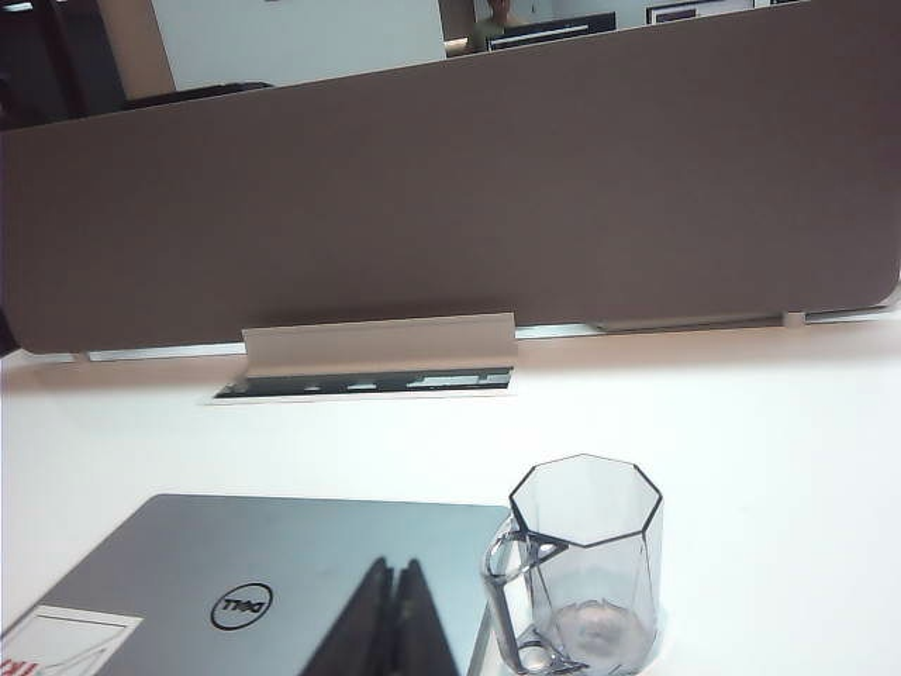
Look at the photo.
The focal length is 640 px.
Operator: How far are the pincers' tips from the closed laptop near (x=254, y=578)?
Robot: About 15.5 inches
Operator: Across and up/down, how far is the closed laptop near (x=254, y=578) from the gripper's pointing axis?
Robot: Left 5.4 inches / down 11.5 inches
